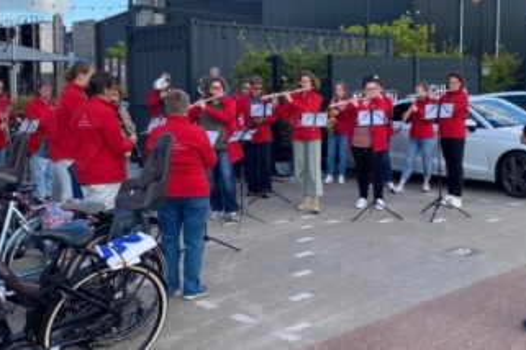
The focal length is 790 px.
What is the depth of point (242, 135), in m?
10.105
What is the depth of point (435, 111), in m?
10.188
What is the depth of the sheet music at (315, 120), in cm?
1020.3
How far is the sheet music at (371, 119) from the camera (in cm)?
1013.3
